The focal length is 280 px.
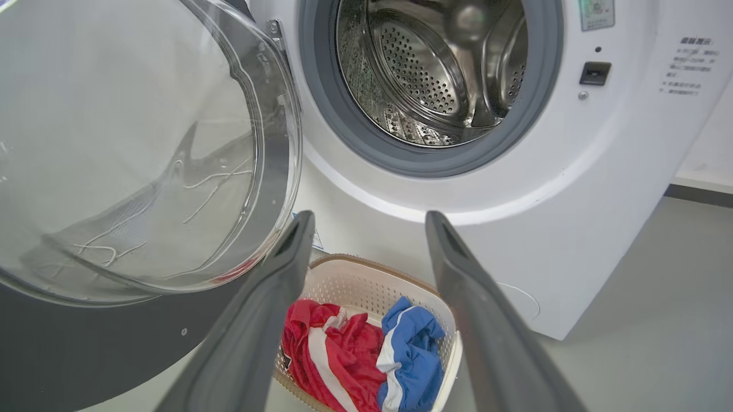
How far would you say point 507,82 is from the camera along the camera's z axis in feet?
2.115

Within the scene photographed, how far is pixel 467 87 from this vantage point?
27.41 inches

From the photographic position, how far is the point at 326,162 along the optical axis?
544mm

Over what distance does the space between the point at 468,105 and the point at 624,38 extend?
1.606ft

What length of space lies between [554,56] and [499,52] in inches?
15.57

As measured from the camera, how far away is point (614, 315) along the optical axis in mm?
558

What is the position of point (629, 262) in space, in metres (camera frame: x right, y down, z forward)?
(0.623, 0.137, 0.639)

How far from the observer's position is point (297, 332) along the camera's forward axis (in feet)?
1.550

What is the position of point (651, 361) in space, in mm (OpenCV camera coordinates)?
(525, 285, 482)

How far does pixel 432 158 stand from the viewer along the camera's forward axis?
1.428 feet

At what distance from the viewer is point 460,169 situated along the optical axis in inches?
16.26

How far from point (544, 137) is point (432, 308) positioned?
0.327m

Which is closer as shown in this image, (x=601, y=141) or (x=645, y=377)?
(x=601, y=141)

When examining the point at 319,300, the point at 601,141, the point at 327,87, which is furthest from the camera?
the point at 319,300

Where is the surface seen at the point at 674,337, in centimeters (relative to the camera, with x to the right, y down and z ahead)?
(59.6, 25.5, 50.4)

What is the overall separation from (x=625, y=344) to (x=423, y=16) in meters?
0.798

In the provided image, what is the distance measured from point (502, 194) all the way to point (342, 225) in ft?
1.091

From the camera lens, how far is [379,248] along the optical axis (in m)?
0.603

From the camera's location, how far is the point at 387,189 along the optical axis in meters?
0.508

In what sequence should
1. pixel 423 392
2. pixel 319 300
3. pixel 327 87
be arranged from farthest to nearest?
pixel 319 300, pixel 327 87, pixel 423 392

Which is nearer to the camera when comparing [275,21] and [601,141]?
[601,141]

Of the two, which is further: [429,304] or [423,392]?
[429,304]

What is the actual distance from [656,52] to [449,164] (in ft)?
0.782
